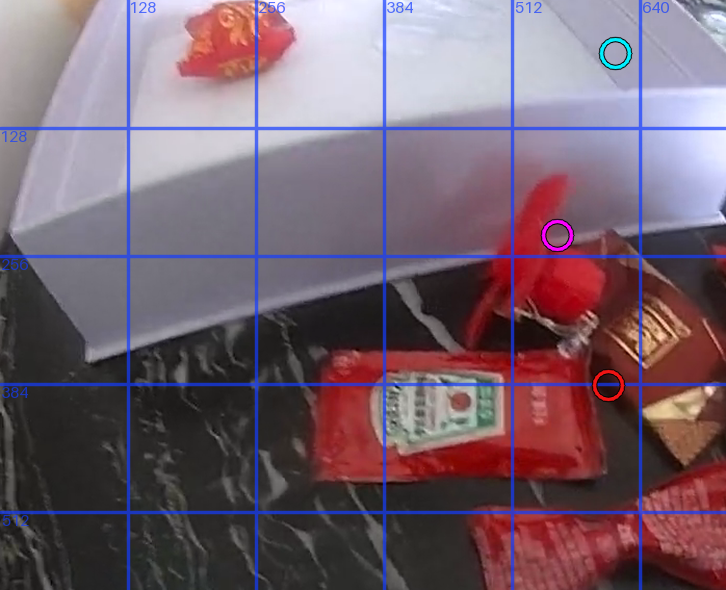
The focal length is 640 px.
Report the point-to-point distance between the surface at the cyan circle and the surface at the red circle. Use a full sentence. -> The 3D distance between the surface at the cyan circle and the surface at the red circle comes to 166 mm.
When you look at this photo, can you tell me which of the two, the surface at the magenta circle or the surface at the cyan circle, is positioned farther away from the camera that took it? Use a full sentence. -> Measured from the camera, the farther of the surface at the magenta circle and the surface at the cyan circle is the surface at the cyan circle.
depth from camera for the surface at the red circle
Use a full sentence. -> The surface at the red circle appears at a camera distance of 167 mm.
